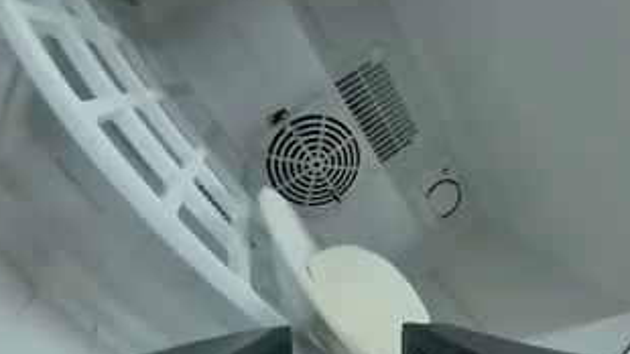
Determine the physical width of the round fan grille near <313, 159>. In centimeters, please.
7.9 cm.
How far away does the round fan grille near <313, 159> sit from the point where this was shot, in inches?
9.6 in.
